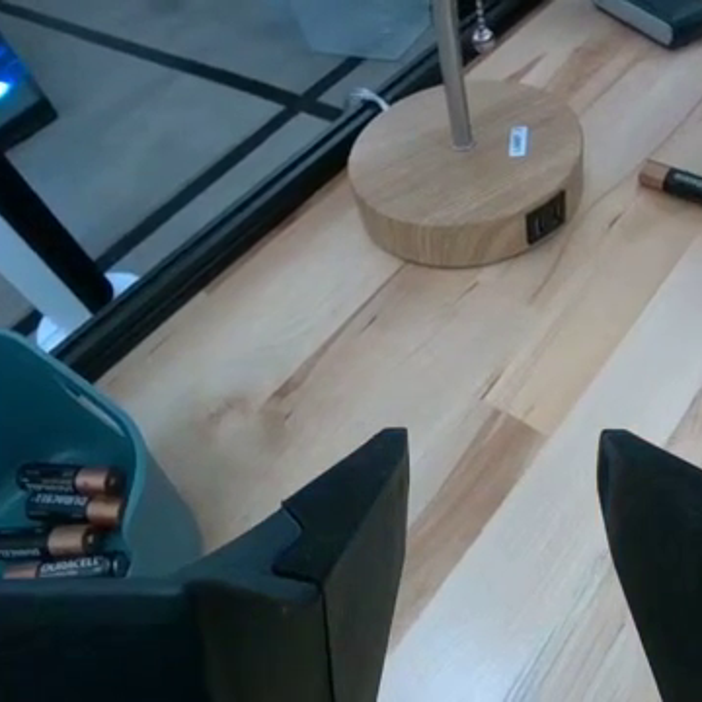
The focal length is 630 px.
[request] Would the dark battery seen at (55, 507) mostly fit inside a crop of the image's right half?
[reply] no
[request] If I nudge the dark battery seen at (55, 507) horizontally to increase its separation from the gripper, does it move right or left?
[reply] left
